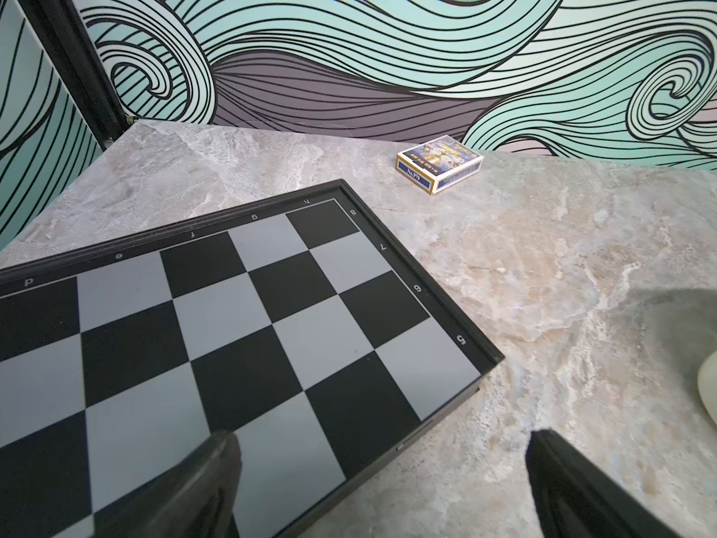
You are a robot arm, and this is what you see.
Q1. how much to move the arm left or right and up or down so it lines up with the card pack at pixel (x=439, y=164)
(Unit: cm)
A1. Right: 6.3 cm; up: 3.7 cm

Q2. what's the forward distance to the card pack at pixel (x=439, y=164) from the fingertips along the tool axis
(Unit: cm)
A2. 29.0 cm

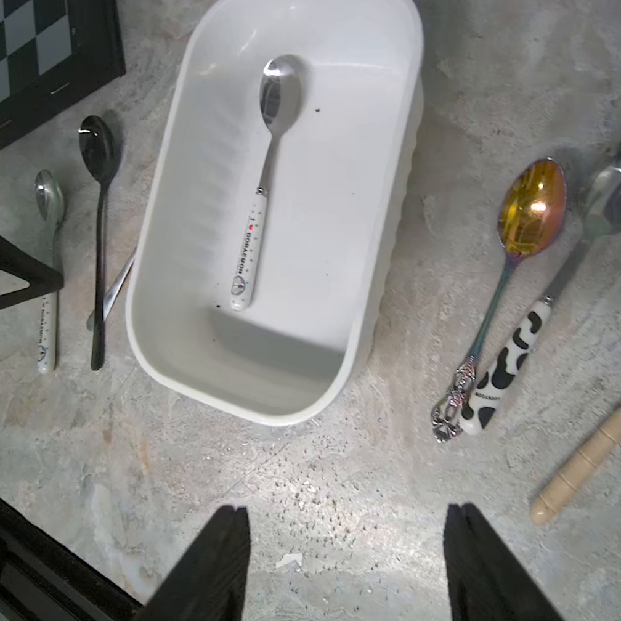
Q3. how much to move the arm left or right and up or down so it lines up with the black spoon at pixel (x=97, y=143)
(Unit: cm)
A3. Left: 21.2 cm; up: 3.4 cm

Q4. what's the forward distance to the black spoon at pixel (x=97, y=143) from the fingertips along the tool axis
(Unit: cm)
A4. 31.8 cm

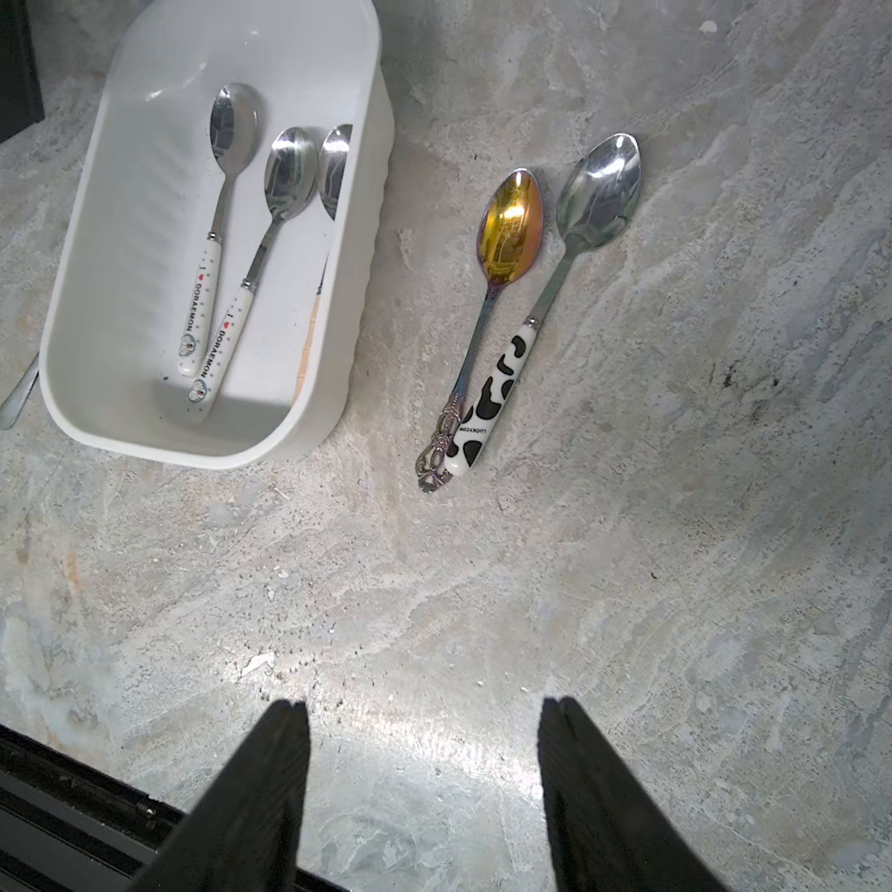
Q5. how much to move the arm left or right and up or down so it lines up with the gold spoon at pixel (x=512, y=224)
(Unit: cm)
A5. Right: 5.1 cm; up: 6.6 cm

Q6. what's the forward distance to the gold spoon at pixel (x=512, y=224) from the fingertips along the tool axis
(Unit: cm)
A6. 21.1 cm

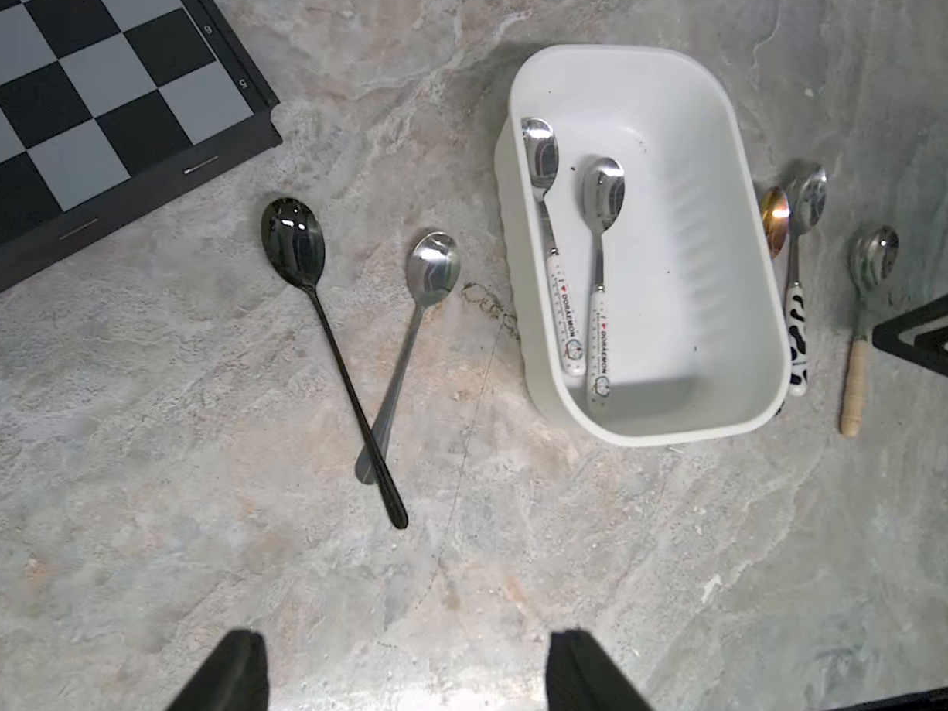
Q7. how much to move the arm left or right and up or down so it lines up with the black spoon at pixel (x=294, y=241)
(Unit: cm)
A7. Left: 7.1 cm; up: 0.3 cm

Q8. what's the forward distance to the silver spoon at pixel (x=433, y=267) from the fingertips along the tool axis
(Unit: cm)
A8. 26.4 cm

